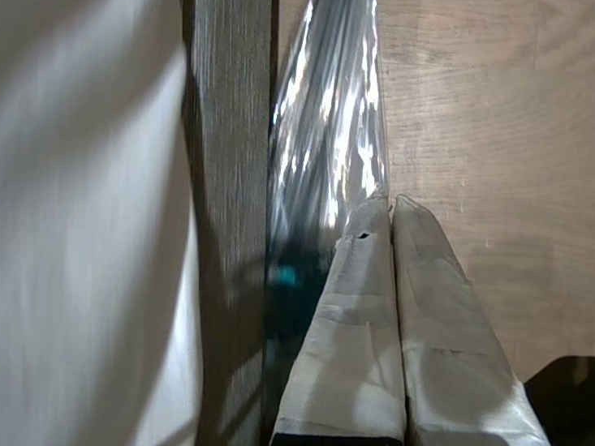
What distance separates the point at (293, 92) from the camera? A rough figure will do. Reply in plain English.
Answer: That's 52 centimeters.
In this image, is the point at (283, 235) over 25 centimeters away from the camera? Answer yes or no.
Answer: Yes
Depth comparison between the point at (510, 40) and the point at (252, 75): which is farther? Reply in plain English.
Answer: The point at (510, 40) is the farther one.
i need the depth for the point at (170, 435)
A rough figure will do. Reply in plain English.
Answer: Estimated at 22 centimeters.
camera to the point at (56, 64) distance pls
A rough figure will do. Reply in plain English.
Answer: Around 16 centimeters.
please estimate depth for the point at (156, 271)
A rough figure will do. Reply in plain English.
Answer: The depth is 20 centimeters.
